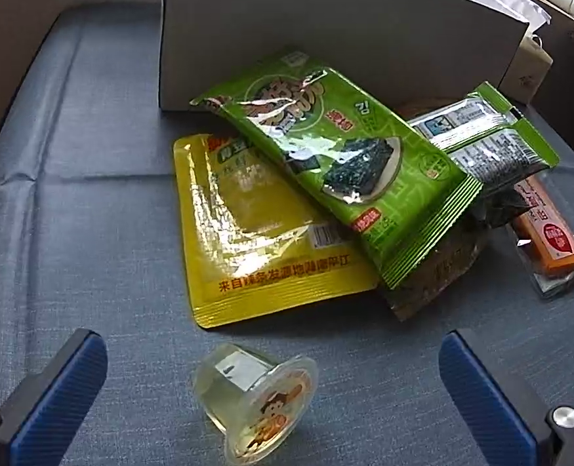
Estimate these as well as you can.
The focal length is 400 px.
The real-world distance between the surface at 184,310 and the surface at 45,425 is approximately 10.5 cm.
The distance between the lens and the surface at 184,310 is 17.4 cm.
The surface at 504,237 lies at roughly 25.4 cm from the camera.
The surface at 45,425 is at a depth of 6.9 cm.
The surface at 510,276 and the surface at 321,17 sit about 20.7 cm from each other.
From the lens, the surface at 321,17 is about 23.1 cm away.
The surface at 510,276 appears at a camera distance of 23.2 cm.
